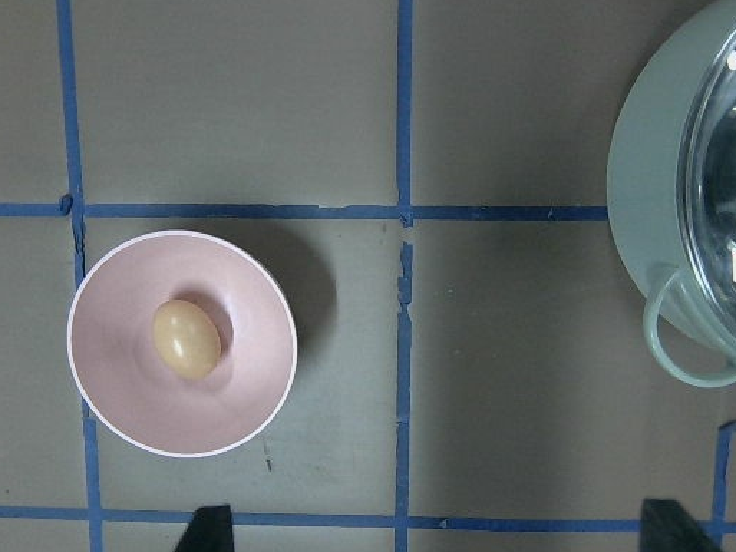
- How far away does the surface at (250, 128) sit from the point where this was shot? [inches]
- 18.6 in.
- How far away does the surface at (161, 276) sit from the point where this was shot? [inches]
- 18.7 in.
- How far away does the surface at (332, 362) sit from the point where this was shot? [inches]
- 19.5 in.
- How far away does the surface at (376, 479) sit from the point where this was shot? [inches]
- 19.9 in.
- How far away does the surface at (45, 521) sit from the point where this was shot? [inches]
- 20.7 in.
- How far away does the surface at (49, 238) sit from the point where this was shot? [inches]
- 19.4 in.
